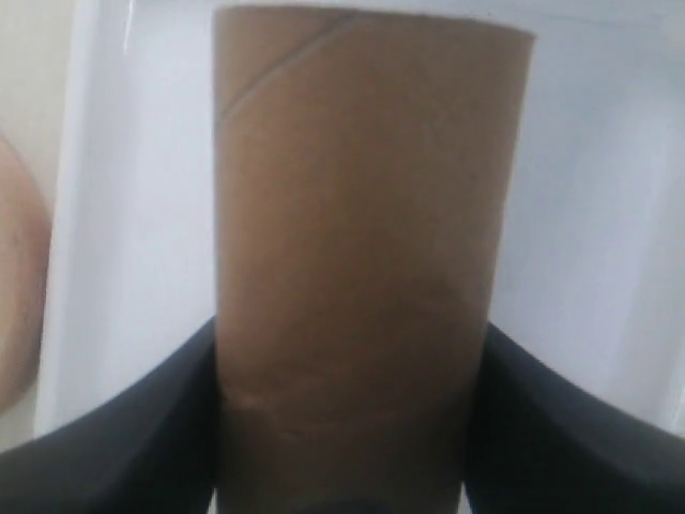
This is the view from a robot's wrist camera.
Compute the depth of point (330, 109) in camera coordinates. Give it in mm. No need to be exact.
72
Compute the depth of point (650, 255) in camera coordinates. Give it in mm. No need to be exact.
157
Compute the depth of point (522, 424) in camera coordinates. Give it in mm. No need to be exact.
84
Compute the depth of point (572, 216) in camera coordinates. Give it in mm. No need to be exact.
158
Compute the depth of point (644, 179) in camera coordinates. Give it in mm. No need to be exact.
155
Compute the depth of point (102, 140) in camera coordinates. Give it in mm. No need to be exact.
168
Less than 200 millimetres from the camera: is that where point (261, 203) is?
Yes
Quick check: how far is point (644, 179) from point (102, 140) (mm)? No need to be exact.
165
